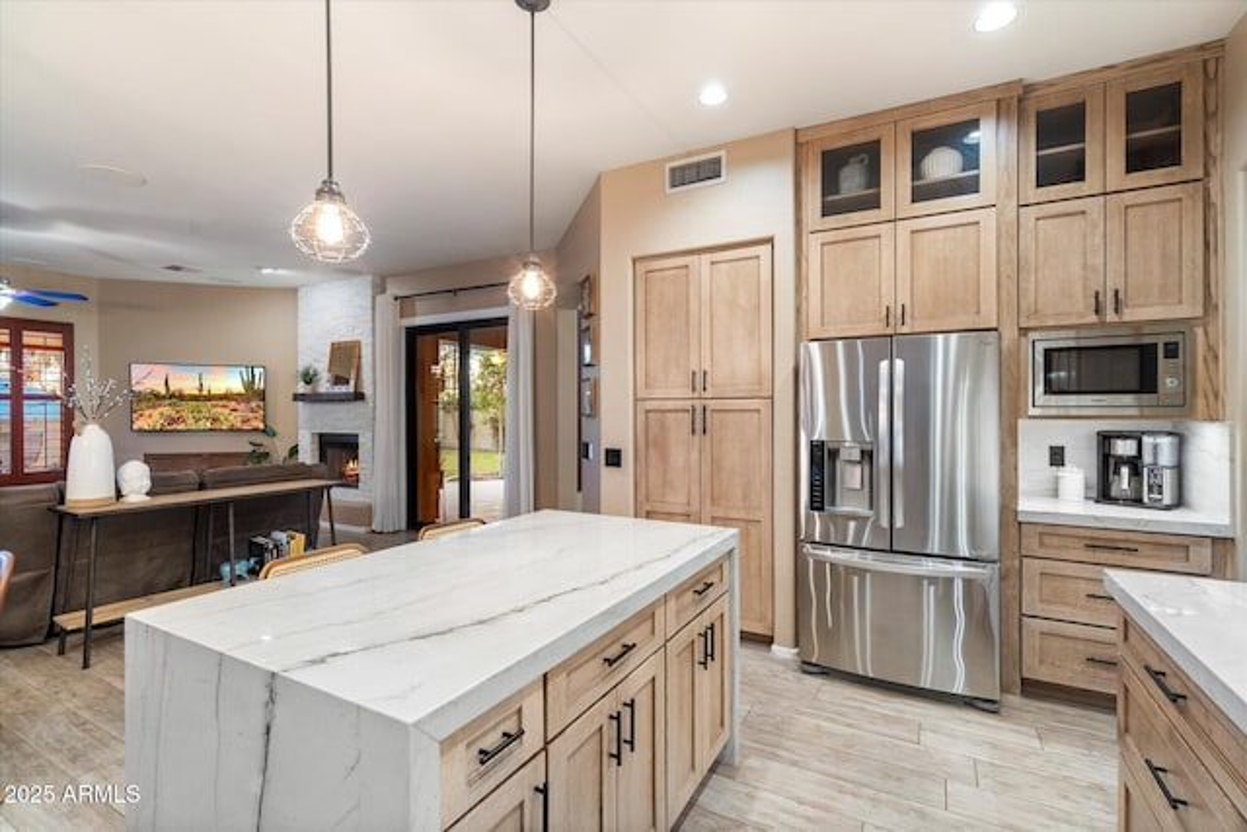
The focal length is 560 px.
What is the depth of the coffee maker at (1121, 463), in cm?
274.2
